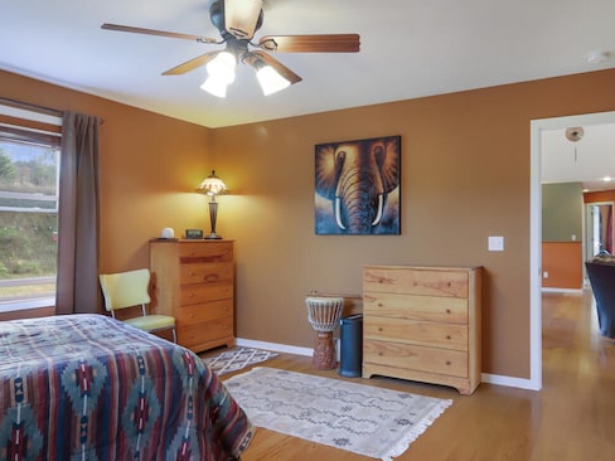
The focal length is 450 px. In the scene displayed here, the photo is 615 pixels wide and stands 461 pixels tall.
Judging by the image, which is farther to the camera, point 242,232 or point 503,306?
point 242,232

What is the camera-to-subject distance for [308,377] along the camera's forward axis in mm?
3682

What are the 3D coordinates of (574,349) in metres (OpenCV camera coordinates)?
(2.74, 1.22, 4.44)

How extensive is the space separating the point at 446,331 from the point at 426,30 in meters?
2.06

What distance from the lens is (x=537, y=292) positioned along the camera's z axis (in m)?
3.36

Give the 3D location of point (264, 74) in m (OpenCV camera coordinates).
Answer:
(-0.23, -0.85, 2.49)

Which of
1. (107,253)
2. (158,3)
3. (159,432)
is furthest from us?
(107,253)

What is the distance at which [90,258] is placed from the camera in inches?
145

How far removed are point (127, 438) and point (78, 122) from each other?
2779mm

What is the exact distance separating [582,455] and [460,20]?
8.03 ft

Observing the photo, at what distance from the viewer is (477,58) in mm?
3003

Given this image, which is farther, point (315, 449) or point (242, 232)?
point (242, 232)

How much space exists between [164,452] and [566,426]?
7.66ft

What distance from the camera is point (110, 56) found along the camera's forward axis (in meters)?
3.10

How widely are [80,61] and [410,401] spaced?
10.8ft

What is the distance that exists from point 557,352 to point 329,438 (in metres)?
3.00

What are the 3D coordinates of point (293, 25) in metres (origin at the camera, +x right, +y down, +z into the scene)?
(-0.08, -1.17, 2.61)

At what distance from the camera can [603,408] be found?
2915 mm

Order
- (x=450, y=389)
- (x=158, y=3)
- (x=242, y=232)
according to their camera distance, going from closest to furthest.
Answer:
(x=158, y=3), (x=450, y=389), (x=242, y=232)

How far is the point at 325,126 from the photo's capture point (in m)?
4.35

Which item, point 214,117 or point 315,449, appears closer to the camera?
point 315,449

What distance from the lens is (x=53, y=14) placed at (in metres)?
2.55

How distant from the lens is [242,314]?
4.84m
